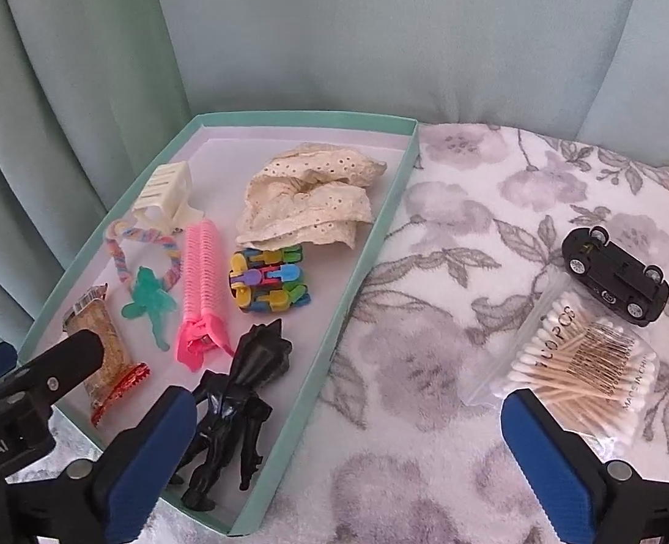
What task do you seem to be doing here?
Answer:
I seem to be sorting small items between the bed and a shallow box.
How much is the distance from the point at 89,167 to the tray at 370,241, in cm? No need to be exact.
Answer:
28
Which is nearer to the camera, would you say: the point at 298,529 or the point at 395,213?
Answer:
point at 298,529
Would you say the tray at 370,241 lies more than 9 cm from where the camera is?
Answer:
yes
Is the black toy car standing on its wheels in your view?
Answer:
No, it's upside down.
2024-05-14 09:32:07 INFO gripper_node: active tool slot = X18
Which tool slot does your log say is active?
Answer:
The active tool slot is X18.
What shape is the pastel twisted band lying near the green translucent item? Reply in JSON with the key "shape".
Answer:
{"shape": "ring"}
